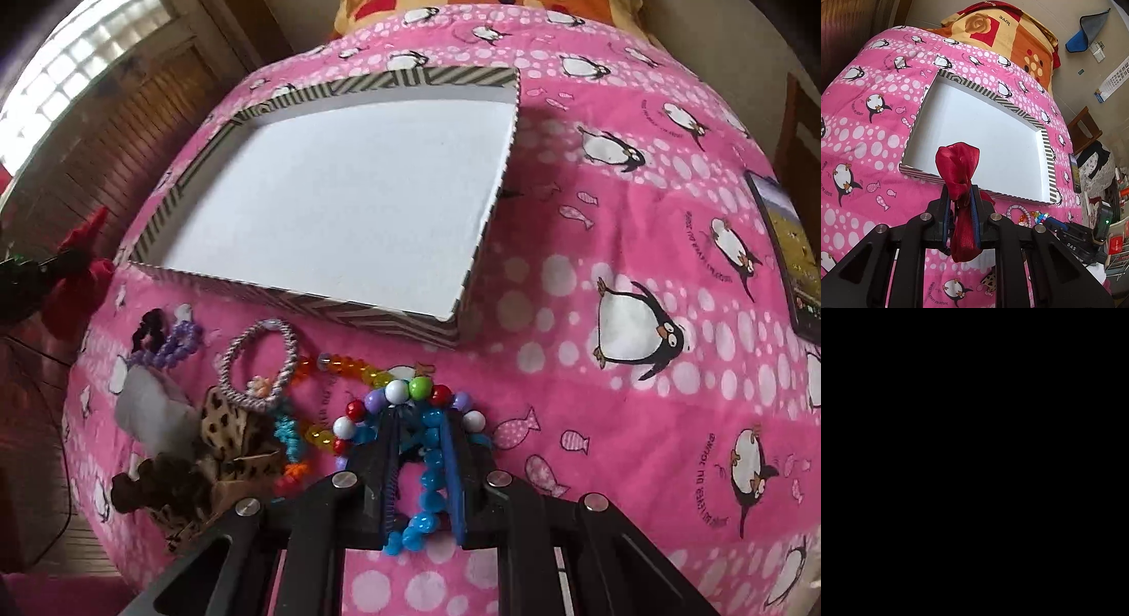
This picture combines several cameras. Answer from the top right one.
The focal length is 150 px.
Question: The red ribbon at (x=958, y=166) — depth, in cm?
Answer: 11.1

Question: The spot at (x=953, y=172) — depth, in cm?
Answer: 10.4

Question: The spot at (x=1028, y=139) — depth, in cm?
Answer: 38.2

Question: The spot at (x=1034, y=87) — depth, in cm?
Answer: 49.4

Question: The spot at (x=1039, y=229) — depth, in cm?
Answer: 6.8

